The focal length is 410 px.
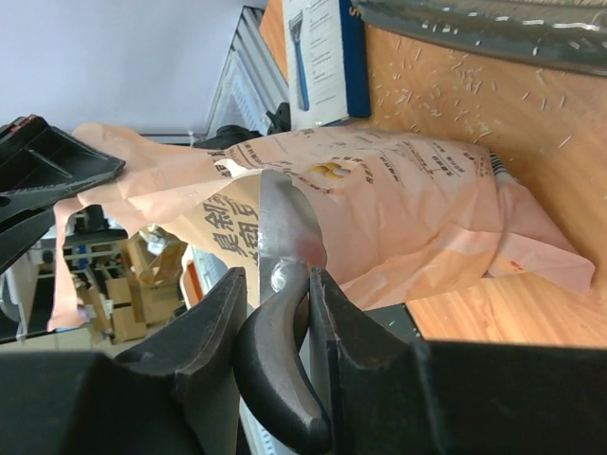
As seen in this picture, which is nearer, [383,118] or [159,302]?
[383,118]

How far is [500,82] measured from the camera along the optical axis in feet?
1.077

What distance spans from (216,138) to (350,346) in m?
0.426

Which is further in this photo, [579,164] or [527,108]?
[527,108]

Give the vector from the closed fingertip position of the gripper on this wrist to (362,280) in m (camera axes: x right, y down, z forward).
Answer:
(0.051, 0.014, 0.098)

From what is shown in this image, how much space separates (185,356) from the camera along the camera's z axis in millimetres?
68

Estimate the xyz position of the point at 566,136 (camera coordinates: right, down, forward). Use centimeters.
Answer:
(18.3, -6.4, 29.3)

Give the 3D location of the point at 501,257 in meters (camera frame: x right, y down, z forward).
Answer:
(0.139, 0.021, 0.296)

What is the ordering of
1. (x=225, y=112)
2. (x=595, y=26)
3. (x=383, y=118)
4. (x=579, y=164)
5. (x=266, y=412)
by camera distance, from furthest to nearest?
(x=225, y=112) > (x=383, y=118) > (x=579, y=164) > (x=595, y=26) > (x=266, y=412)

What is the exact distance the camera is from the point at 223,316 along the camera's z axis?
9.4 cm

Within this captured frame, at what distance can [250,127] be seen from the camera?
26.95 inches

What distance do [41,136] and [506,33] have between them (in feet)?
1.007

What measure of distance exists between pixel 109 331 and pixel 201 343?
4.145 metres

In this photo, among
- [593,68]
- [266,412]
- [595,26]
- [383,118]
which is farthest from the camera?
[383,118]

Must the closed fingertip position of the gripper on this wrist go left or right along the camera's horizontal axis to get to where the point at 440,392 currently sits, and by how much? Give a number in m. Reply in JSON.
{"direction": "right", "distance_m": 0.027}

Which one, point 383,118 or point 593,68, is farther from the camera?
point 383,118

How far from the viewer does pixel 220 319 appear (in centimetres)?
9.2

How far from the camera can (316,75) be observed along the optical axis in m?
0.467

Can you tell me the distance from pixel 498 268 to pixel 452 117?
5.61 inches

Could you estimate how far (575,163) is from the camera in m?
0.292

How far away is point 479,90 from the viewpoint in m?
0.343

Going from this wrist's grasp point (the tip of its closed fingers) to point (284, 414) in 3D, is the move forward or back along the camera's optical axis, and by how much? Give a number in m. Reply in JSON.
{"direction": "back", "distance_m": 0.064}

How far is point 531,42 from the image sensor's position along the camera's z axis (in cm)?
23.6

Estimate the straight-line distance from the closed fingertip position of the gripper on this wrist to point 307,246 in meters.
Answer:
0.027

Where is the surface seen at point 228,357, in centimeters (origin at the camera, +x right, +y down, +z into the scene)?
(-1.8, 3.0, 9.3)

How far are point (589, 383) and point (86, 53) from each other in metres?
0.748

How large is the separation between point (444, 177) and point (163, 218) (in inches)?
7.15
